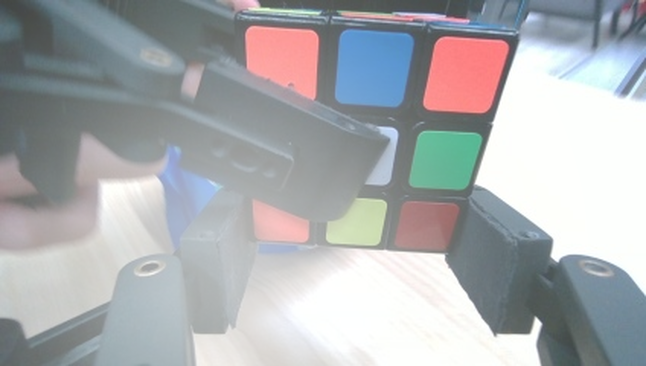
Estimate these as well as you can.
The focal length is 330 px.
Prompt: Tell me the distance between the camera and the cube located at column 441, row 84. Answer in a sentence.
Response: Its depth is about 0.067 m.

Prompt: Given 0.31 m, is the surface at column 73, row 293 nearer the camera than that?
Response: yes

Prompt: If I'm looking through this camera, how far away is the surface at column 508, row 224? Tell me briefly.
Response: Roughly 0.070 m.

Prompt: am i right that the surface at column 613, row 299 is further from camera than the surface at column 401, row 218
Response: no

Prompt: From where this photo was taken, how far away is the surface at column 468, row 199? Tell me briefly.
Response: 0.082 m from the camera.

